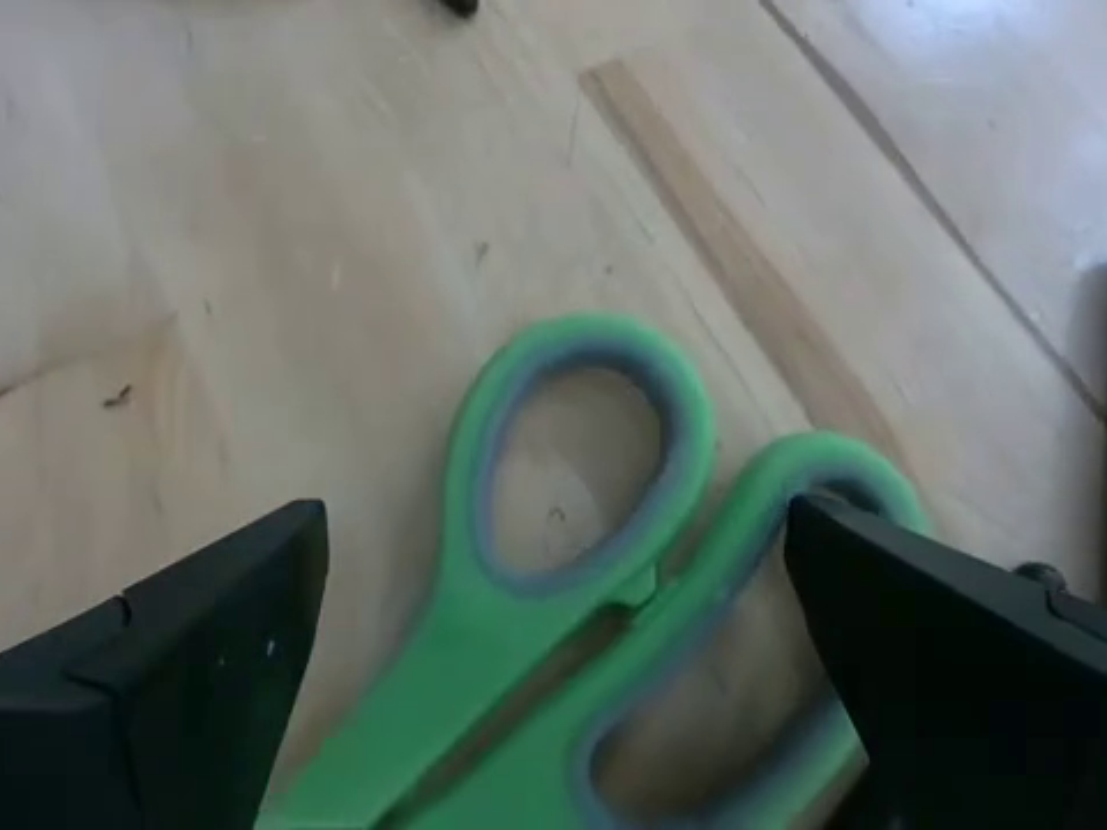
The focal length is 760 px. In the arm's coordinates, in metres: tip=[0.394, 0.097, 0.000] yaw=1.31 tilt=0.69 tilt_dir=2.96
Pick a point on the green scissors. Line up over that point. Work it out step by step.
Green scissors: at (453, 635)
Spot straight below the gripper: (579, 542)
Offset right in the image ≈ -0.018 m
Offset up in the image ≈ -0.014 m
Image right, in the arm's axes = (cos(yaw), sin(yaw)) = (cos(1.31), sin(1.31)) = (0.258, 0.966)
Image up, in the arm's axes = (-sin(yaw), cos(yaw)) = (-0.966, 0.258)
Move = offset right × image right + offset up × image up = -0.018 × (0.258, 0.966) + (-0.014) × (-0.966, 0.258) = (0.009, -0.021) m
Target = tip + move = (0.394, 0.097) + (0.009, -0.021) = (0.403, 0.076) m
Distance to move = √(0.009² + (-0.021)²) = 0.023 m
Already lined up (within 0.02 m)? 0.023 ≥ 0.02, so no
